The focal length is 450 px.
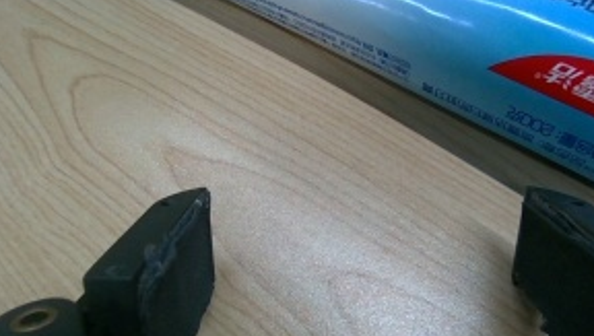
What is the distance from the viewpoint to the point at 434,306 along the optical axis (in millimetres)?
99

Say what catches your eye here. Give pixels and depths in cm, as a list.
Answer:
- toothpaste tube (465, 38): 10.5 cm

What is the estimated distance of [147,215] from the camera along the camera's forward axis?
81 millimetres

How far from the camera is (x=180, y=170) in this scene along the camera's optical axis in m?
0.124

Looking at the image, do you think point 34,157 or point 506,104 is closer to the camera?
point 506,104

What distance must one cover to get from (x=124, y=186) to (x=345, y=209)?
5.9cm

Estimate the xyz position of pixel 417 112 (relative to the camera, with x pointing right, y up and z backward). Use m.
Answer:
(0.035, 0.016, -0.129)

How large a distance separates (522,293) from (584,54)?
0.055 metres

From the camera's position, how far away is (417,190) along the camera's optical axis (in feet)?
0.380

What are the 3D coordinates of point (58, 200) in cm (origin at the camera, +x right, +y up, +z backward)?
(-6.3, -0.9, -12.2)

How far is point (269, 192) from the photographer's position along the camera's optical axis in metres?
0.118

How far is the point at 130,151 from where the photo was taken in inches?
5.07

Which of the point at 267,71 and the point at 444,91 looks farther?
the point at 267,71

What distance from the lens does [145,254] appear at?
0.067 meters

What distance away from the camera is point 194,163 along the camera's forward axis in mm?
125

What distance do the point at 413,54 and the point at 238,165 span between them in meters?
0.055

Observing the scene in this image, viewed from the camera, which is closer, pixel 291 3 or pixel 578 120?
pixel 578 120

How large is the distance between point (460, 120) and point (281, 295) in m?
0.071
